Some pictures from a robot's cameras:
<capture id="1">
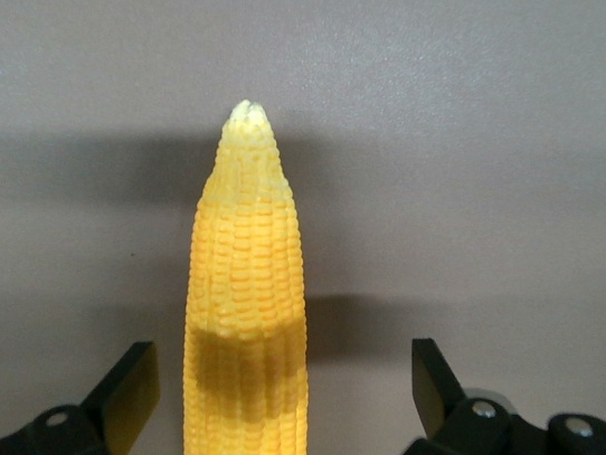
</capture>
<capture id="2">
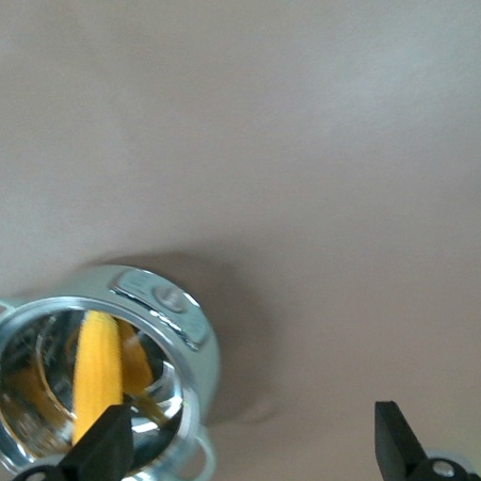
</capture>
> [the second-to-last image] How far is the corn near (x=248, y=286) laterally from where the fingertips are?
Just about 0.012m left.
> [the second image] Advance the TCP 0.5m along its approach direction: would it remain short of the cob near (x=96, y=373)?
No.
